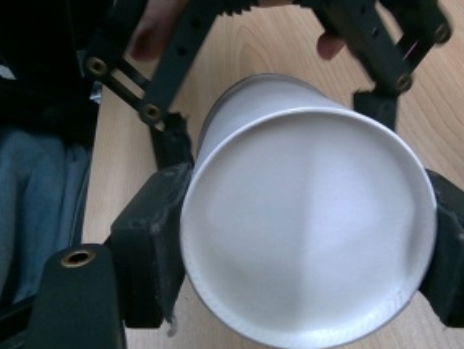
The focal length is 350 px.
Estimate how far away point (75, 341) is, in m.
0.050
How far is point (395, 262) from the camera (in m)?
0.082
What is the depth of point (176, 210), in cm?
7.9
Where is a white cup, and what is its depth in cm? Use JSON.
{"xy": [309, 216], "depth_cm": 7.9}
